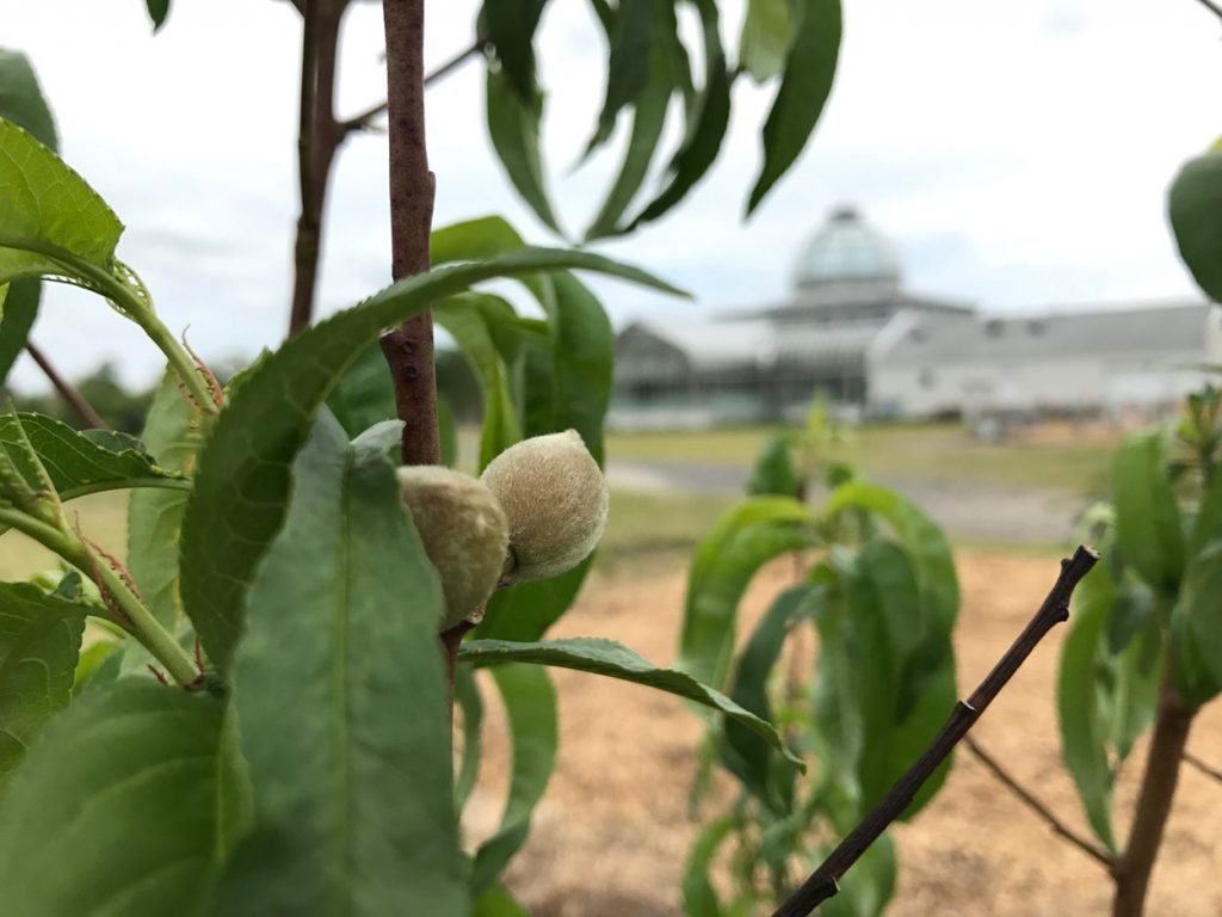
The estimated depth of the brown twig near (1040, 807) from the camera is twenty-three inches.
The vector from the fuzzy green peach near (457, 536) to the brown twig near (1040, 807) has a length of thirteen inches.
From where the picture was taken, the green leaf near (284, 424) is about thirteen inches away.
